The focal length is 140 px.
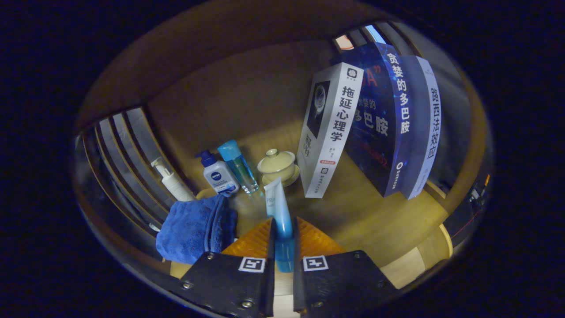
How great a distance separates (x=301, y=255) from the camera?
7.5 cm

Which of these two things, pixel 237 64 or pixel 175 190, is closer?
pixel 237 64

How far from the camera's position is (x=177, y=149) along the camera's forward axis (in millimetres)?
315

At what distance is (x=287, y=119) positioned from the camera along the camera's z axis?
32.9 centimetres

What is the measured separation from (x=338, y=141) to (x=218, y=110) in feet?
0.90

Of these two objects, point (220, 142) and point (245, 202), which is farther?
point (220, 142)

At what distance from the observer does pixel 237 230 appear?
231 mm

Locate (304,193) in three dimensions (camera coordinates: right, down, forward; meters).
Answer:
(0.035, 0.063, 0.274)

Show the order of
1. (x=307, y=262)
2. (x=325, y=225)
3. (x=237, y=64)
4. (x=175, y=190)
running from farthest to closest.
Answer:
(x=175, y=190) → (x=237, y=64) → (x=325, y=225) → (x=307, y=262)

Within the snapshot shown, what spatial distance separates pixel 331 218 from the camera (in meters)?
0.21

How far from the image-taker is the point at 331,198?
24.2cm

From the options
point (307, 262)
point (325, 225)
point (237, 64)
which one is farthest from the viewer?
point (237, 64)

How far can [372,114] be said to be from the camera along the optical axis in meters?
0.17

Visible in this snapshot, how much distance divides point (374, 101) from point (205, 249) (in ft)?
1.07

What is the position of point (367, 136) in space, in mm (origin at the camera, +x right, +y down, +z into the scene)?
(133, -54, 209)

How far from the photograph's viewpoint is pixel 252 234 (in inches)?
4.15

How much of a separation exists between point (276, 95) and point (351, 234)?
13.42 inches

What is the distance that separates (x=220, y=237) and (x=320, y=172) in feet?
0.63

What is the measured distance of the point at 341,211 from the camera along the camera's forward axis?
212mm

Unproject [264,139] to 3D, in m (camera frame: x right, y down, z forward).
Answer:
(-0.053, -0.072, 0.348)

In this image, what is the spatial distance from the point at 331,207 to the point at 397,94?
0.706 feet

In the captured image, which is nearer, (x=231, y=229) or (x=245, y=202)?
(x=231, y=229)

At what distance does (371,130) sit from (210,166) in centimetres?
31.7
